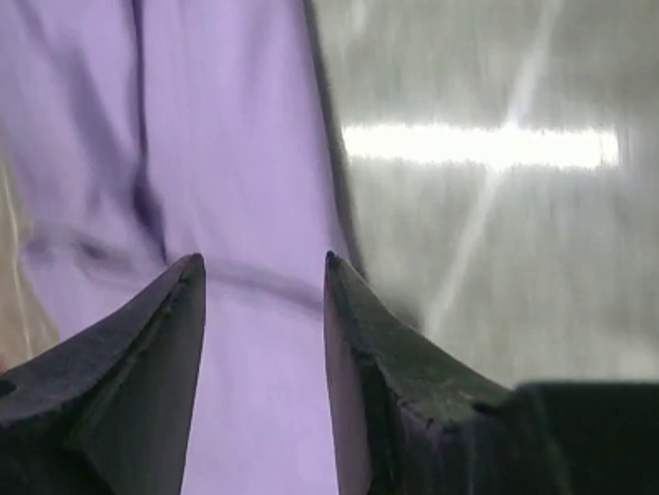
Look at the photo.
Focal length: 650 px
which one closer to camera, the surface at (615, 306) or the surface at (158, 391)?
Answer: the surface at (158, 391)
For this image, is the camera closer to the surface at (455, 32) or not, when compared with the surface at (545, 341)? Write 1 for yes and 0 for no.
Answer: 1
how about the surface at (47, 4), is it farther than 70 centimetres from the camera
Write 1 for yes and 0 for no.
Answer: 0
how far is the surface at (158, 391) from the surface at (47, 4) in real life
Answer: 25.6 centimetres
Depth to the surface at (392, 220), please.
Answer: 23.8 centimetres
What distance separates the surface at (238, 465) from the surface at (545, 341)?
Answer: 21.6 centimetres
What is the distance between the camera and the surface at (238, 465)?
Answer: 37.6 centimetres
